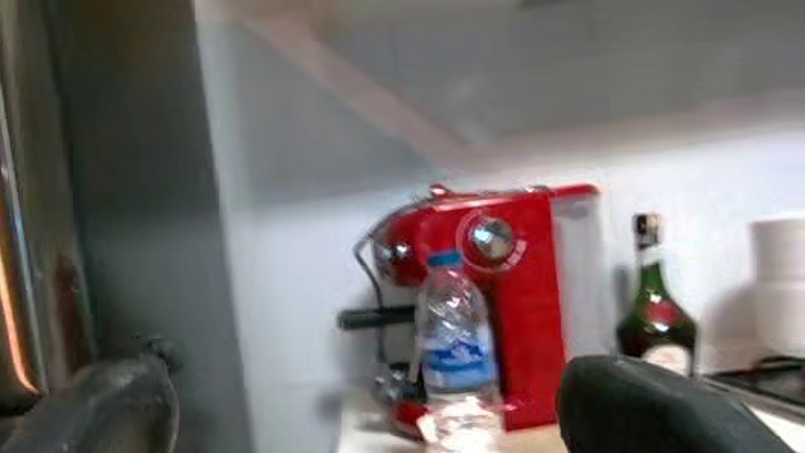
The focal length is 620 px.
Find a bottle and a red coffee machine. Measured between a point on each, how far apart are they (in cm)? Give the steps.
Bottle: pixel (455, 336), depth ≈ 51.5 cm
Red coffee machine: pixel (528, 244), depth ≈ 67.5 cm
Difference in the image plane ≈ 14.8 cm
Depth difference = 67.5 - 51.5 = 16.0 cm
Total distance = sqrt(difference in the image plane^2 + depth difference^2) = sqrt(14.8^2 + 16.0^2) = 21.8 cm
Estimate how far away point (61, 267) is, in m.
0.386
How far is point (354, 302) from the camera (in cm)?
92.1
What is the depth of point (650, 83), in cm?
87.7
